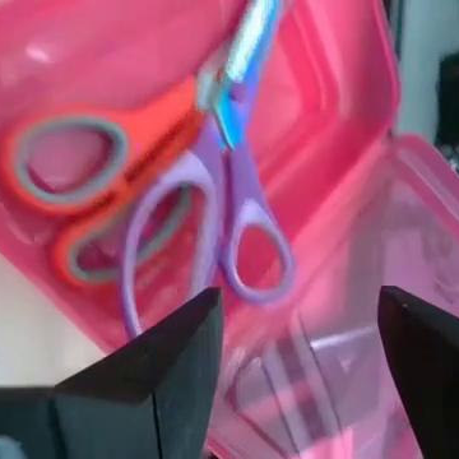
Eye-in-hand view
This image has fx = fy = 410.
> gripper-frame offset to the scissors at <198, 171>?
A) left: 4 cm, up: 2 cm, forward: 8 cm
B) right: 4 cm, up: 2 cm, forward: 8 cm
A
